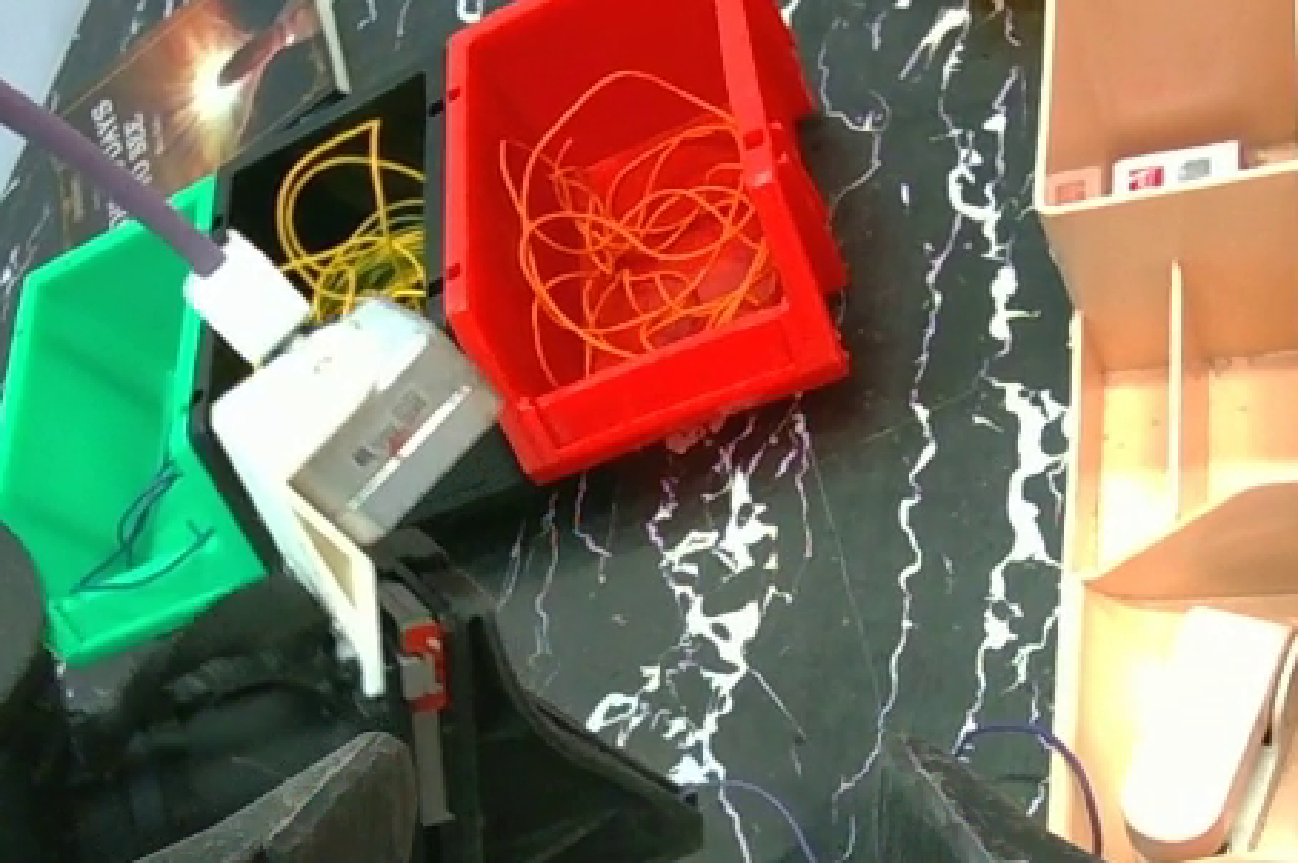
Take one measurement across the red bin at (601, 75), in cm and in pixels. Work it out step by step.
Actual size ~ 12.4 cm
Opposite edges: (448, 260), (792, 136)
Apparent size = sqrt((792 - 448)**2 + (260 - 136)**2) = 366 px
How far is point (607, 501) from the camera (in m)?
0.46
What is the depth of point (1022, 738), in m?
0.35
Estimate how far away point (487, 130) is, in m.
0.47
